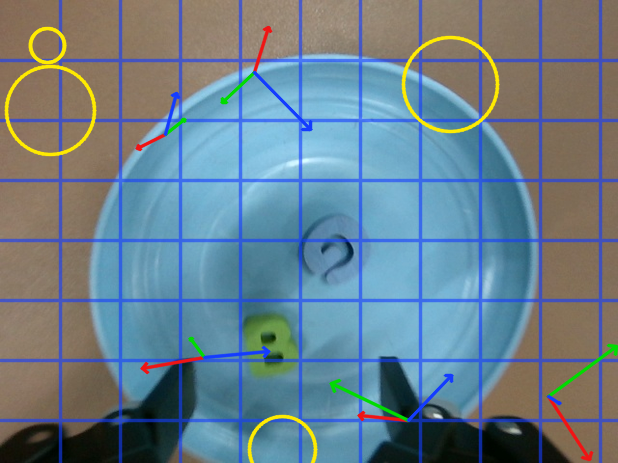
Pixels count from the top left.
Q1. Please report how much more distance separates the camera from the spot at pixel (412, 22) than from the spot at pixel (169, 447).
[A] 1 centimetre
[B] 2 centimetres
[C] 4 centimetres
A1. [C]

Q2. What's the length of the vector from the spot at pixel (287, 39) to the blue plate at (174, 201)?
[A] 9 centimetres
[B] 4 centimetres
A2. [A]

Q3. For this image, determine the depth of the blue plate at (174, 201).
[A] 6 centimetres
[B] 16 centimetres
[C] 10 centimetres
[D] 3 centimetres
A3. [B]

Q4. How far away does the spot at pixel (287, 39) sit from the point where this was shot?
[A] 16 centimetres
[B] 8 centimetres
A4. [A]

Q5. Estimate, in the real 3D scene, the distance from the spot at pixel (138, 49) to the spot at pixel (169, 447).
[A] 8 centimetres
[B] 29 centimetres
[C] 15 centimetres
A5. [C]

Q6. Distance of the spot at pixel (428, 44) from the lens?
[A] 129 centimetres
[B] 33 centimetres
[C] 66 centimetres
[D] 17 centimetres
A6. [D]

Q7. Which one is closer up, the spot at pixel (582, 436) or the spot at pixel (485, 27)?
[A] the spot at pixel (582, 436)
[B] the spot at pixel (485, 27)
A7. [B]

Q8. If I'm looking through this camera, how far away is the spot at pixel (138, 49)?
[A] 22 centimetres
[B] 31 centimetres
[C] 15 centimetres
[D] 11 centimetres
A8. [C]

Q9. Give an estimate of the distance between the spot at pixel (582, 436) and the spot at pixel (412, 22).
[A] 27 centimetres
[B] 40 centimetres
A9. [A]

